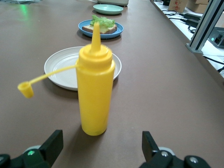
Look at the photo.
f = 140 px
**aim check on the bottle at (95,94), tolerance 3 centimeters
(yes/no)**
no

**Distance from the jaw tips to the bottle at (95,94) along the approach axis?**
about 1.0 centimeters

